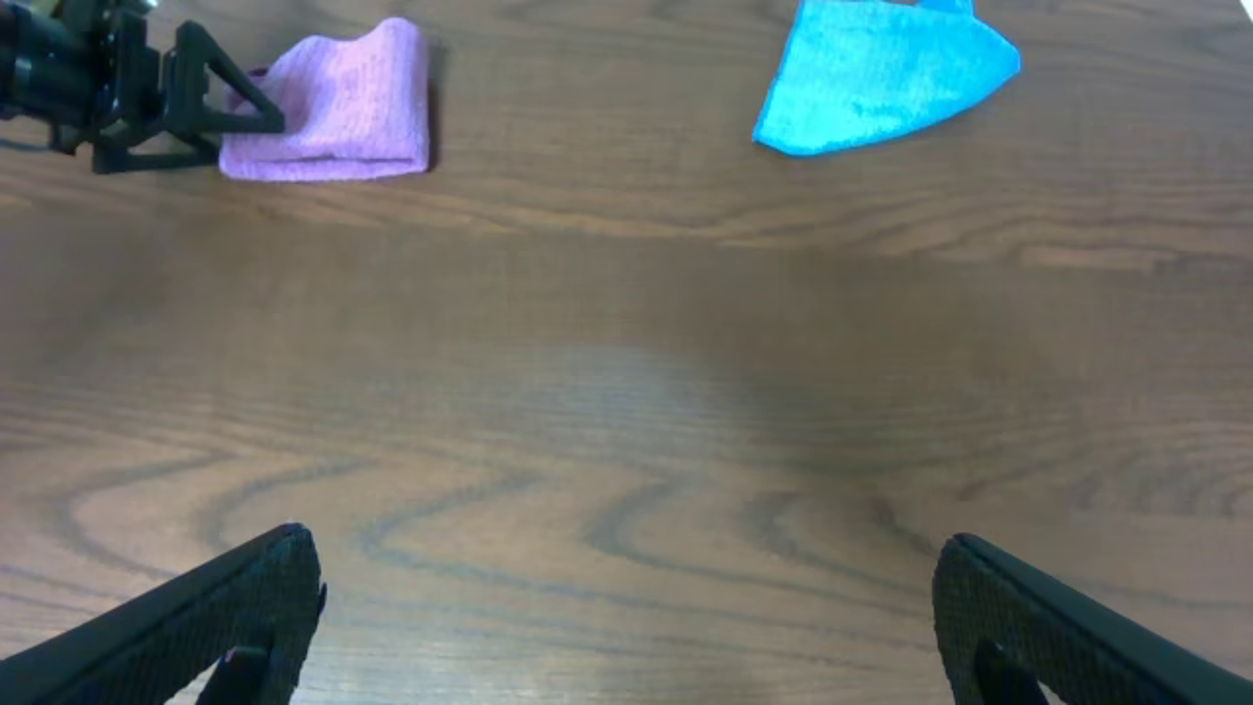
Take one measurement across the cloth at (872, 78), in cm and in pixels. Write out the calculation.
Real size ~ 18.3 cm
Edge pixels: (776, 78), (1009, 78)
Apparent size = 1009 - 776 = 233 px
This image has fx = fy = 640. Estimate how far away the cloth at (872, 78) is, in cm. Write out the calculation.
Depth = focal length * real size / apparent size = 640 * 18.3 / 233 = 50.3 cm
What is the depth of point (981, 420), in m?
0.411
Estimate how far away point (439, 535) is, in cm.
37.6
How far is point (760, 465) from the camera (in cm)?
39.7
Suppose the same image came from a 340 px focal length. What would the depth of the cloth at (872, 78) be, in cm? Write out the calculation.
Depth = focal length * real size / apparent size = 340 * 18.3 / 233 = 26.7 cm
